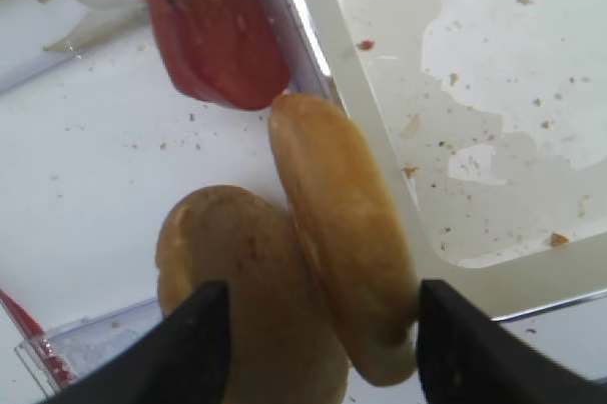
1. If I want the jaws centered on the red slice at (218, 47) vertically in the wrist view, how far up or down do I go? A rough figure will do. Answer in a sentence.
I'd say 6 cm up.
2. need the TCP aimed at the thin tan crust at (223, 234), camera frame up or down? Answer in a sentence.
Go up to aim at the thin tan crust at (223, 234).
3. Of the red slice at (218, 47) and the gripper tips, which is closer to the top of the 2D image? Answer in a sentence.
The red slice at (218, 47) is nearer the top of the 2D image than the gripper tips.
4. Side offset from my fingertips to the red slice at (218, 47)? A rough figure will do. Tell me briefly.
Around 3 cm left.
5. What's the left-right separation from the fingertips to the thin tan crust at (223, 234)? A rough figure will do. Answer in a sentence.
It comes to 3 cm left.
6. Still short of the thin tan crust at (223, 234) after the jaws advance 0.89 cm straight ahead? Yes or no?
Yes
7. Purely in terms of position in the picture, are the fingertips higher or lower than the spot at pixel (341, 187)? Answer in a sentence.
In the picture, the fingertips appear lower than the spot at pixel (341, 187).
